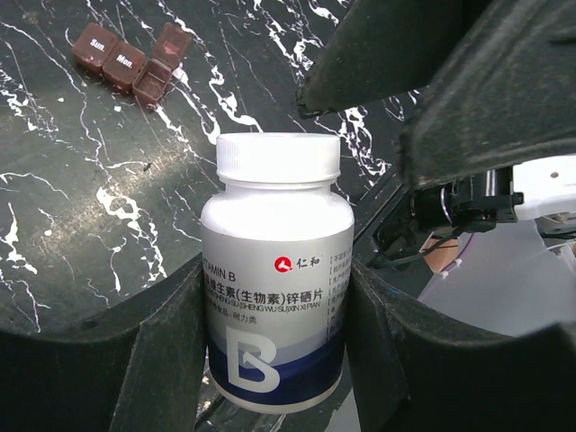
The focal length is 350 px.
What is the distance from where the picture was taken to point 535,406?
0.040 meters

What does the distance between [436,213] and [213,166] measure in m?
0.301

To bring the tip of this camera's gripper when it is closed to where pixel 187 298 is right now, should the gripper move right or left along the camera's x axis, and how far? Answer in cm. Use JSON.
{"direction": "left", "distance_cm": 2.6}

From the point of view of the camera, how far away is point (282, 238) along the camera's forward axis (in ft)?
0.313

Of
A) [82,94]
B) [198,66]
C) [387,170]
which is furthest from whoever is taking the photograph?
[387,170]

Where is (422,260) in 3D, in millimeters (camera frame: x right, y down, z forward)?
(208, 61, 517)

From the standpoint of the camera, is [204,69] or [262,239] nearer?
[262,239]

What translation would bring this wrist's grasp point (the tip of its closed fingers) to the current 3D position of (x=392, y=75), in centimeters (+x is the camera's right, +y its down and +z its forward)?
(5.0, -8.0, 0.1)

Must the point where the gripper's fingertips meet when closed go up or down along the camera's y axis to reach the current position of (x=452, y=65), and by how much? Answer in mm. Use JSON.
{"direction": "up", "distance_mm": 48}

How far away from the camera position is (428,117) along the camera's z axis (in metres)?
0.069

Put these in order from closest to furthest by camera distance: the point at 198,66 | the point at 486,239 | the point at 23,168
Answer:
the point at 23,168 < the point at 198,66 < the point at 486,239

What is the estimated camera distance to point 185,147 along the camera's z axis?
1.242ft

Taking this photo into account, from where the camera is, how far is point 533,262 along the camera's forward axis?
2.146ft

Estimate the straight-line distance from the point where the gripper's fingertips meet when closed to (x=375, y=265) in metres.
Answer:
0.353

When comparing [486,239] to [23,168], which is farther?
[486,239]

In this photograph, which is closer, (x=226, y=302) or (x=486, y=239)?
(x=226, y=302)

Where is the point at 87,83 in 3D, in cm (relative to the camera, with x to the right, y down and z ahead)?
(-19.0, -13.3, 34.2)

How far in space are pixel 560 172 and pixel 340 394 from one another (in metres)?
0.344

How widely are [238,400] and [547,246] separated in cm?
78.4

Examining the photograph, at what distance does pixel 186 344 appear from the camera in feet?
0.340

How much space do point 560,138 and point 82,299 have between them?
34.8 centimetres

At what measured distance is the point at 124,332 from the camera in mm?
68

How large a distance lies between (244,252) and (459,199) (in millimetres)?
393

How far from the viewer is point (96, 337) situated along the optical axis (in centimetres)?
6.4

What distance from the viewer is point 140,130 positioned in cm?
35.9

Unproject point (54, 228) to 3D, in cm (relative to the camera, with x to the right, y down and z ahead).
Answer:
(-20.2, 0.8, 31.1)

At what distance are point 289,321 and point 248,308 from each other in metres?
0.012
